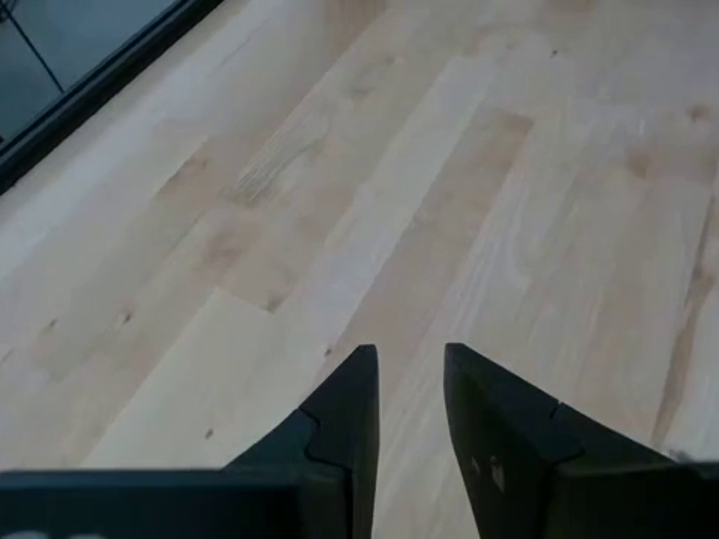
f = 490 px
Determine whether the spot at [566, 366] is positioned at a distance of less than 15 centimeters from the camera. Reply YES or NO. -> NO
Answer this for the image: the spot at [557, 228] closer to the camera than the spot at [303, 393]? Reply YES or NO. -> NO
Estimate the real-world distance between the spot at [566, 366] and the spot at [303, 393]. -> 16 centimeters
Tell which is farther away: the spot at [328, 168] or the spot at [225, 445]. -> The spot at [328, 168]
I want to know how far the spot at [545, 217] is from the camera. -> 35 centimeters
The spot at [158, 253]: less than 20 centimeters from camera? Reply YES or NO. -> NO
